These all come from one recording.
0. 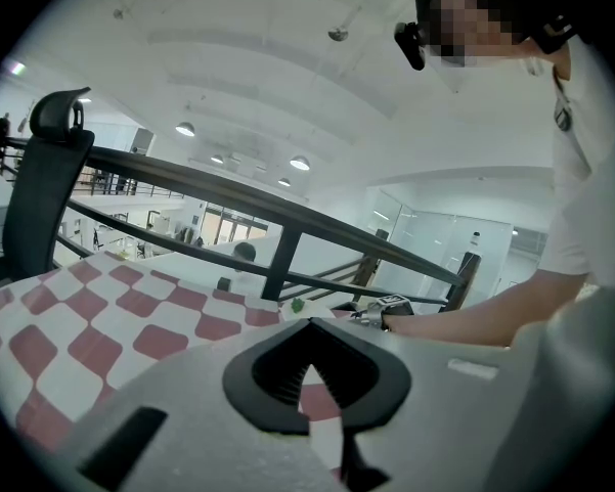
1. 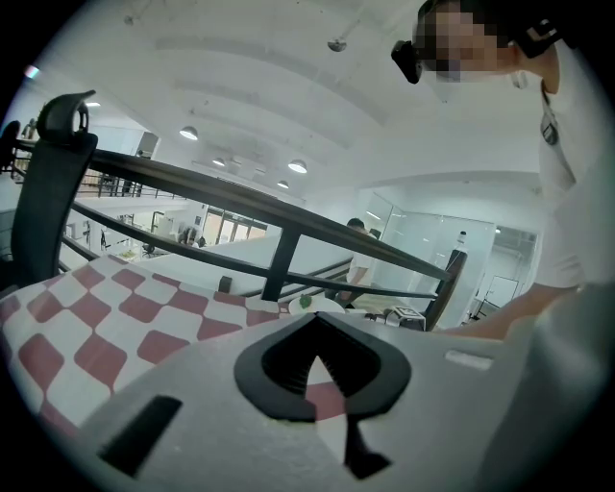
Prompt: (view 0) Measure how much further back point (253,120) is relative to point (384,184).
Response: Taking point (384,184) as the reference, point (253,120) is farther away by 1.07 metres.

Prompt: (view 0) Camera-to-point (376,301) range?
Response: The scene depth at point (376,301) is 0.34 metres.

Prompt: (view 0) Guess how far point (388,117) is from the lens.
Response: Point (388,117) lies at roughly 2.57 metres from the camera.

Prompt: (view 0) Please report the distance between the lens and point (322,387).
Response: Point (322,387) appears at a camera distance of 0.22 metres.

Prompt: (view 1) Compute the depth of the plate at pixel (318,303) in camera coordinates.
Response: The depth of the plate at pixel (318,303) is 0.41 metres.

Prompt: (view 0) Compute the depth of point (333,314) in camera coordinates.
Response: The camera sees point (333,314) at a depth of 0.48 metres.

